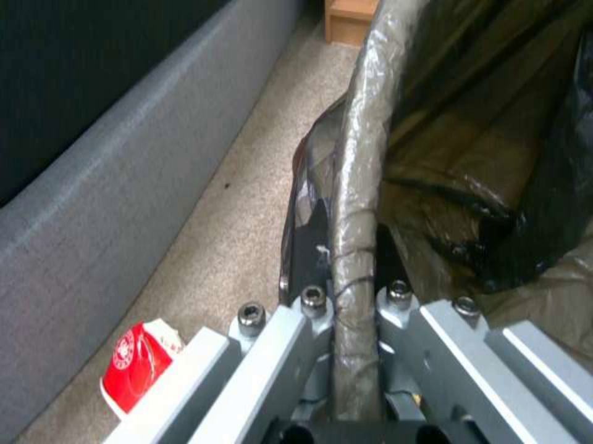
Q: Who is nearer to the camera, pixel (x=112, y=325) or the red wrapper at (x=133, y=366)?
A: red wrapper at (x=133, y=366)
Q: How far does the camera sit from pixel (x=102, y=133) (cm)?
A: 35.7
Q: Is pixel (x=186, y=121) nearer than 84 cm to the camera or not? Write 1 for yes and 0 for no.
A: 1
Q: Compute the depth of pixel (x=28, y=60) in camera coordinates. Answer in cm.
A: 28.4
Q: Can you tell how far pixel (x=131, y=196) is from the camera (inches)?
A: 15.8
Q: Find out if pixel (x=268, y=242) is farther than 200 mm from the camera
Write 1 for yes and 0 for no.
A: 1
